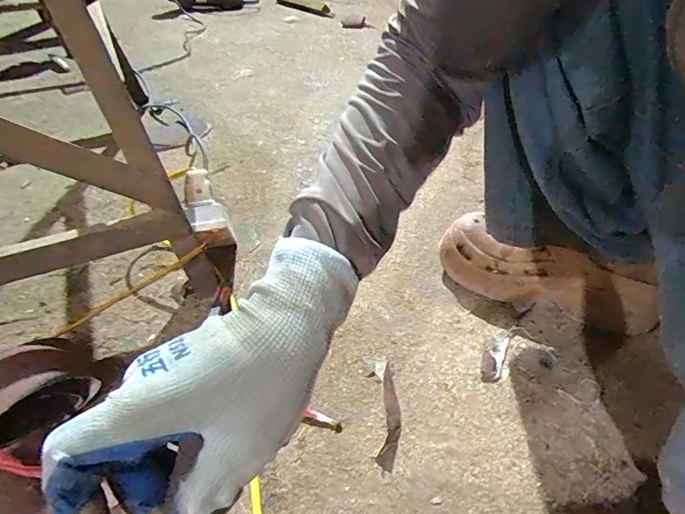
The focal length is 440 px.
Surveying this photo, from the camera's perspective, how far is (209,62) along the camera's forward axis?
1.226m

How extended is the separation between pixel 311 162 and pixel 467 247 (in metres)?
0.377

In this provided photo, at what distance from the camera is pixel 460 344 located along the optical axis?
1.625ft

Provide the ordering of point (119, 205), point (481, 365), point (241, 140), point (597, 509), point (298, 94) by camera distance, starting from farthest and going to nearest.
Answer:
point (298, 94), point (241, 140), point (119, 205), point (481, 365), point (597, 509)

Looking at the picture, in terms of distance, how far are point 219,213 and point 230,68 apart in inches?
31.98

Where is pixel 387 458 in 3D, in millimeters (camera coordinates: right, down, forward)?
(41, 182, 401)

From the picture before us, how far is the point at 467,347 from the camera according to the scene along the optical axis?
49.2 cm

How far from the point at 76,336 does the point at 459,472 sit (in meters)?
0.417

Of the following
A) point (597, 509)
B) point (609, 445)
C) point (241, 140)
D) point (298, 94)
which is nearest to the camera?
point (597, 509)

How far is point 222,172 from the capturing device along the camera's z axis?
775mm

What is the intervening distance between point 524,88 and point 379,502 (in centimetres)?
35.6

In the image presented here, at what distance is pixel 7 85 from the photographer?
80.4cm

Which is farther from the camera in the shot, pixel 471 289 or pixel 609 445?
pixel 471 289

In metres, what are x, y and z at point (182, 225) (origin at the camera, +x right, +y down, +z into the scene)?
(-0.180, -0.036, 0.515)

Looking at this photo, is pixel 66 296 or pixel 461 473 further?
pixel 66 296

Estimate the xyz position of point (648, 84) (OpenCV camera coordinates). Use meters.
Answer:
(0.206, -0.116, 0.287)

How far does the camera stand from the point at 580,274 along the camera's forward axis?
1.595 ft

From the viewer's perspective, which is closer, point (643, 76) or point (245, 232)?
point (643, 76)

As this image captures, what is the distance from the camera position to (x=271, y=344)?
20.9 centimetres

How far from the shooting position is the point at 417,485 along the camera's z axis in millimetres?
382

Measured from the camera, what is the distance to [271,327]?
21.4cm

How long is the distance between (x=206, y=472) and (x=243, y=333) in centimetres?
6.4

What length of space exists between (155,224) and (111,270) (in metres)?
0.131
